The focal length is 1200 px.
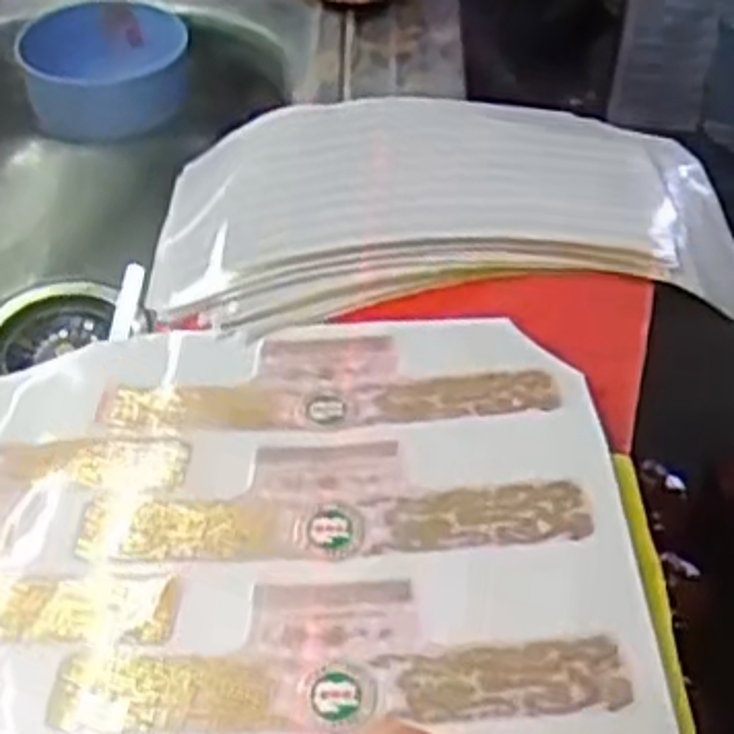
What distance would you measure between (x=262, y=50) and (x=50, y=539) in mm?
428

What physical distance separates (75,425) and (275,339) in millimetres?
97

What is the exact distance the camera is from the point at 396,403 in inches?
19.92

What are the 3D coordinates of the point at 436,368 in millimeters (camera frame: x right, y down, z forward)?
(29, 0, 519)

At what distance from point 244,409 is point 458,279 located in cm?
13.0

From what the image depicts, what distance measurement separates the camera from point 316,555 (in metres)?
0.443

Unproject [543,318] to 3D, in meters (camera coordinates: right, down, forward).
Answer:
(0.079, -0.022, 0.550)

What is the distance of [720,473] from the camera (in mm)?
1066

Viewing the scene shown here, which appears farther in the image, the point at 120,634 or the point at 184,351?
the point at 184,351

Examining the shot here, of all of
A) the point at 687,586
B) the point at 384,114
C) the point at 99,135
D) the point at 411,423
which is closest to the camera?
the point at 411,423

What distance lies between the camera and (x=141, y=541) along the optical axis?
1.472 feet

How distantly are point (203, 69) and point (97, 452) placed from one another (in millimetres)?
399

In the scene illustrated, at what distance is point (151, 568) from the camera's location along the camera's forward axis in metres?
0.440

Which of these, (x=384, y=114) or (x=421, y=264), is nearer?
(x=421, y=264)

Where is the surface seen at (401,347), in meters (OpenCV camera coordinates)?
(0.015, -0.009, 0.527)

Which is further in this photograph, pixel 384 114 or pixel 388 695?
pixel 384 114

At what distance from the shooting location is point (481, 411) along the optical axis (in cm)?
49.9

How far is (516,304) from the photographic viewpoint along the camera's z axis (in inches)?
21.94

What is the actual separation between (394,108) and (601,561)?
1.041 ft

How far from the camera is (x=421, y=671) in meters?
0.410

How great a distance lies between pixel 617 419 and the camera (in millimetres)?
508

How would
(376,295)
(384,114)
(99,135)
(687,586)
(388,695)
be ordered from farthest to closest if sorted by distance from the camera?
(687,586) → (99,135) → (384,114) → (376,295) → (388,695)
